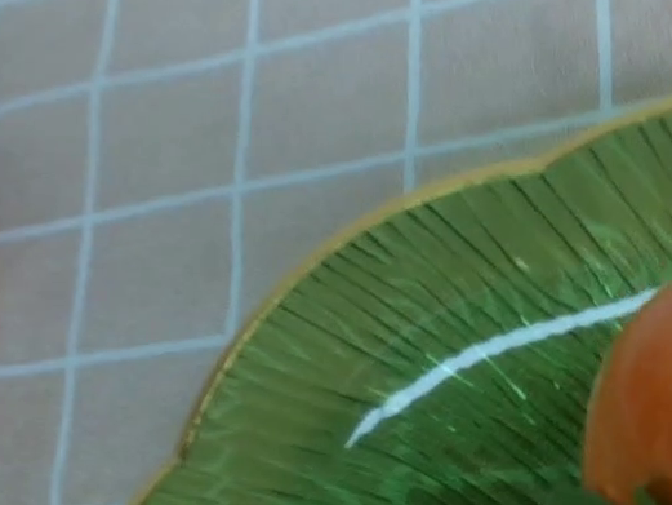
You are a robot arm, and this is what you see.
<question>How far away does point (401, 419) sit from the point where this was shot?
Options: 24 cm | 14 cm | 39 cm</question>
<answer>24 cm</answer>
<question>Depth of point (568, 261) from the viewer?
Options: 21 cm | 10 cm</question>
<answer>21 cm</answer>
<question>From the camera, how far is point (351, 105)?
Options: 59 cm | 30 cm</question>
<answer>30 cm</answer>
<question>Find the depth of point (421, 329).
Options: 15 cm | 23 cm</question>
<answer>23 cm</answer>
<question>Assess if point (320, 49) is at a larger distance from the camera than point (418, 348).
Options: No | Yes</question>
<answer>Yes</answer>
